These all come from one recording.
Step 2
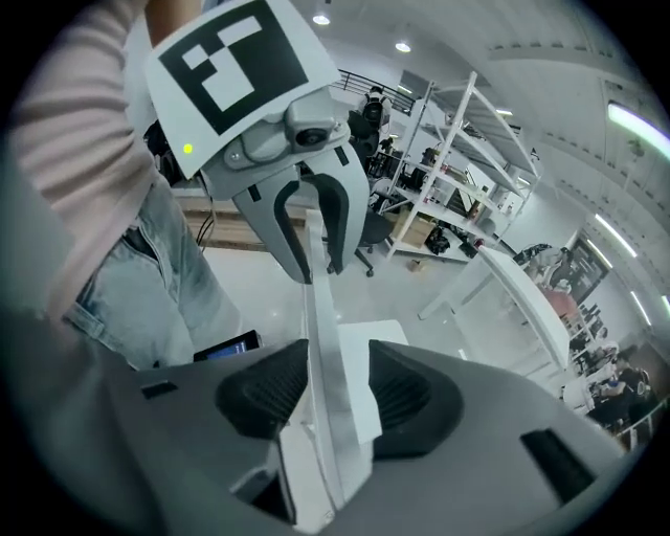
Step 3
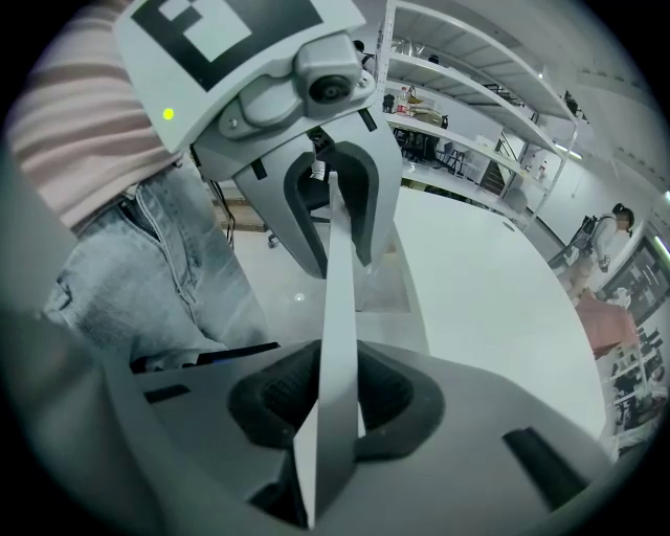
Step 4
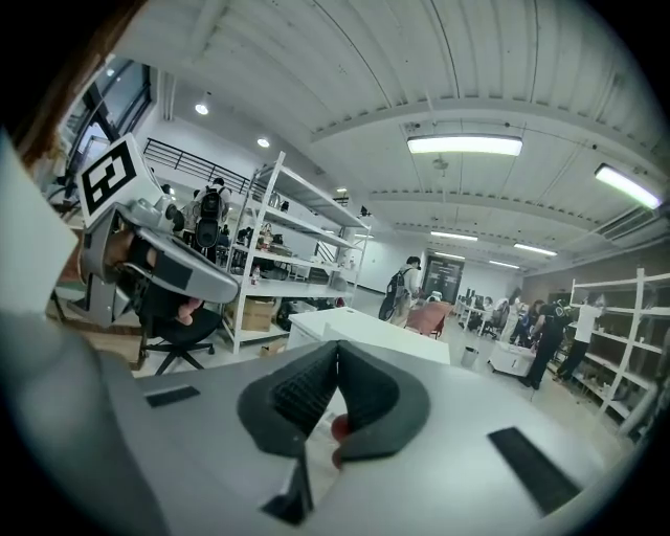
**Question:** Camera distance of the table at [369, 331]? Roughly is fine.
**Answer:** 0.9 m

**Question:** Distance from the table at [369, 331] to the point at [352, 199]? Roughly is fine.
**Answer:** 3.0 m

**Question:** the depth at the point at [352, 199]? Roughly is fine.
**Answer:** 3.3 m

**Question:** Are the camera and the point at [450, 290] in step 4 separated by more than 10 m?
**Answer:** nope

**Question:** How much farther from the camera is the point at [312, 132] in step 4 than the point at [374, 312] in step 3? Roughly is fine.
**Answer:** 1.0 m

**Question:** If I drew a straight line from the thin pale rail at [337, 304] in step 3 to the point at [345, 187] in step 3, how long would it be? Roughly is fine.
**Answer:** 0.1 m

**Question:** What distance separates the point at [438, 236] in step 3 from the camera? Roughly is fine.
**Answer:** 0.3 m

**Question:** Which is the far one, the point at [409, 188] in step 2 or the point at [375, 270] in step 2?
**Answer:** the point at [409, 188] in step 2

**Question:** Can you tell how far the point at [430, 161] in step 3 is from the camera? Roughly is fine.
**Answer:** 2.3 m

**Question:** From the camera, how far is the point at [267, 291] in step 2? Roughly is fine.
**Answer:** 1.1 m

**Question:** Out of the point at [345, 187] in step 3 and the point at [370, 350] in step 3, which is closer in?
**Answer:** the point at [370, 350] in step 3

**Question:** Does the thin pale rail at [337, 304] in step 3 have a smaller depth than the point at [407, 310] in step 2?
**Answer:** yep

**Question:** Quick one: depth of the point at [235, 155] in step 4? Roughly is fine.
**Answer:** 5.5 m

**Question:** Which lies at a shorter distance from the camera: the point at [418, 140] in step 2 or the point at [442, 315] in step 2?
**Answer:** the point at [442, 315] in step 2

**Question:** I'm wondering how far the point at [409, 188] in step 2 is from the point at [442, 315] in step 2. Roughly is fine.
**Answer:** 2.8 m

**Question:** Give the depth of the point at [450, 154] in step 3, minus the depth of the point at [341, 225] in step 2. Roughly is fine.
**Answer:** 3.2 m

